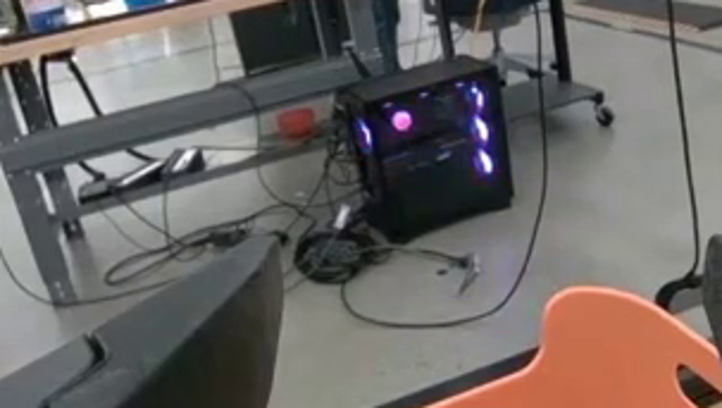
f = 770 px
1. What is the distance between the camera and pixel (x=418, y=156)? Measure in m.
2.010 meters
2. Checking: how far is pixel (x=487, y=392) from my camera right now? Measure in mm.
316 millimeters
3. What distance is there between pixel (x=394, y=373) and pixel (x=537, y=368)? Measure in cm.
129.6 centimeters
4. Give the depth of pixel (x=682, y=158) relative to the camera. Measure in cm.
216.4 centimeters
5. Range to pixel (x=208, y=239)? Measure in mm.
2261 millimeters
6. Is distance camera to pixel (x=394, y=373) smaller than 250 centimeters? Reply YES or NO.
YES
